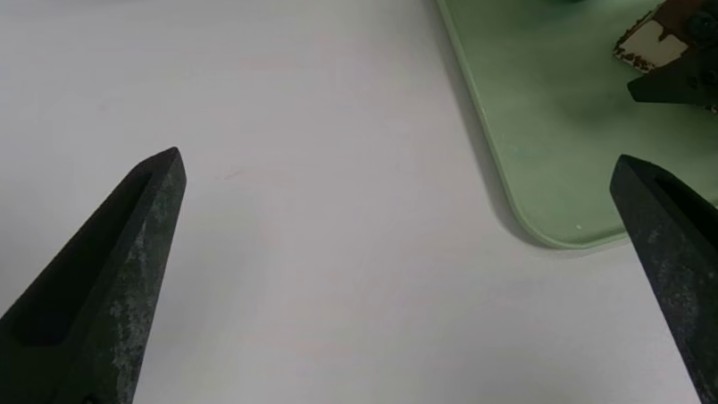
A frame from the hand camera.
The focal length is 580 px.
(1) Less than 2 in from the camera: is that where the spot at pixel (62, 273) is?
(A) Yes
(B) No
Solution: (B) No
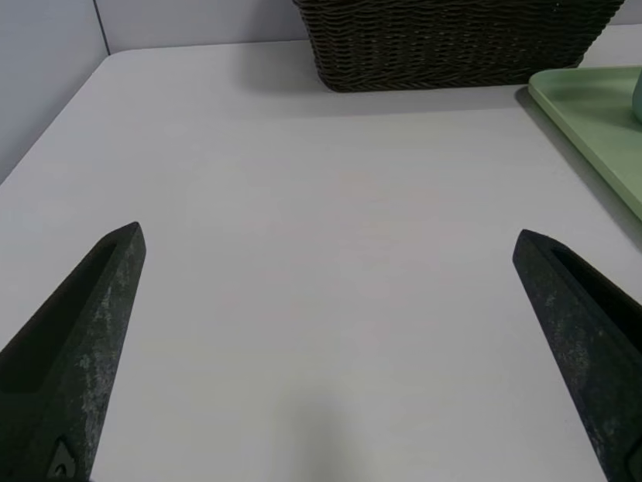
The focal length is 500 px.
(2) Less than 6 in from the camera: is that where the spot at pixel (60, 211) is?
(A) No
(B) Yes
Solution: (A) No
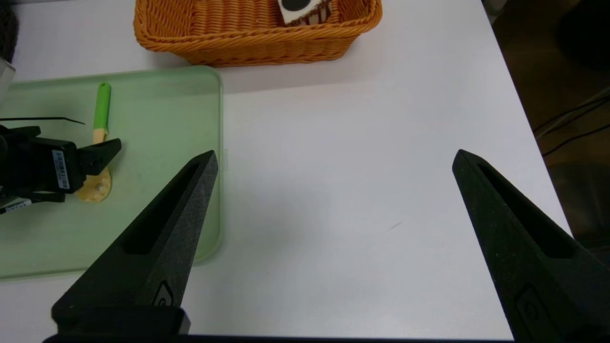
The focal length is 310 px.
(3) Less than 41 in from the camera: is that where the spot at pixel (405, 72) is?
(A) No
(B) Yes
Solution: (B) Yes
